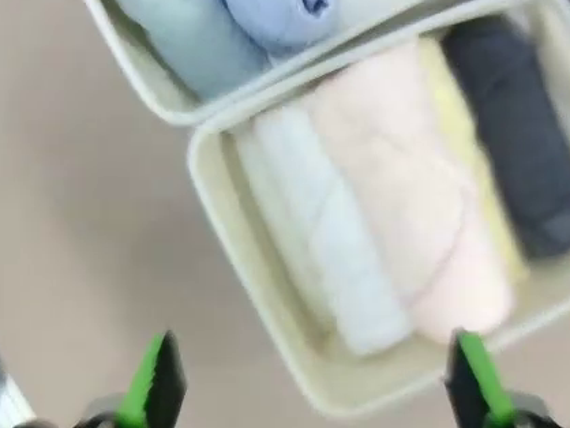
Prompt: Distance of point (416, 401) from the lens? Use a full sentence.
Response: In this image, the depth of point (416, 401) is roughly 468 millimeters.

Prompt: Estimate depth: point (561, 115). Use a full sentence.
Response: From the look of it, point (561, 115) is 349 millimeters from the camera.

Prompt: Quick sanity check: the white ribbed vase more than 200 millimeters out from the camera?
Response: No white ribbed vase in view, so I can't say.

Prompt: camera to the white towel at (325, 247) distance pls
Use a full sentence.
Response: Looking through the camera, the white towel at (325, 247) is about 362 millimeters away.

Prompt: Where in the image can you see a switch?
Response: I can't find the switch in this picture.

